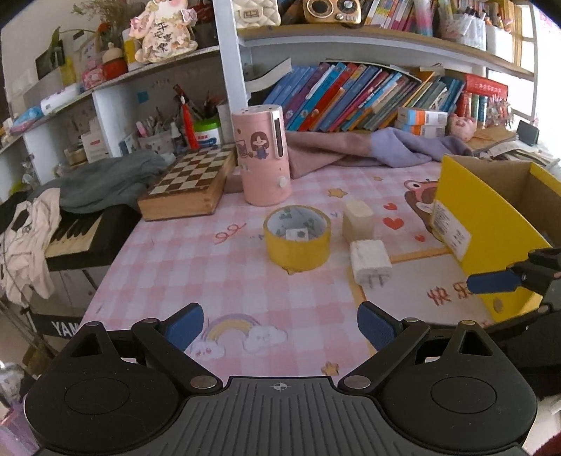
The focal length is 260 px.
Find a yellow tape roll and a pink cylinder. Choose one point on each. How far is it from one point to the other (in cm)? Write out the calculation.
Yellow tape roll: pixel (293, 255), depth ≈ 31.6 cm
Pink cylinder: pixel (262, 148), depth ≈ 39.3 cm
Offset in the image plane ≈ 17.0 cm
Depth offset = 39.3 − 31.6 = 7.7 cm
Straight-line distance = √(offset in the image plane² + depth offset²) = √(17.0² + 7.7²) = 18.7 cm
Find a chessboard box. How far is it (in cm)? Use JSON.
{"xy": [191, 201], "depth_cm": 43.7}
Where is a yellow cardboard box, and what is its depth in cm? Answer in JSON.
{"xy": [493, 211], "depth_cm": 21.9}
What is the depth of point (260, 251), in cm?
36.5
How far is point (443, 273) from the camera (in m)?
0.293
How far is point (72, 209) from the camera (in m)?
0.470
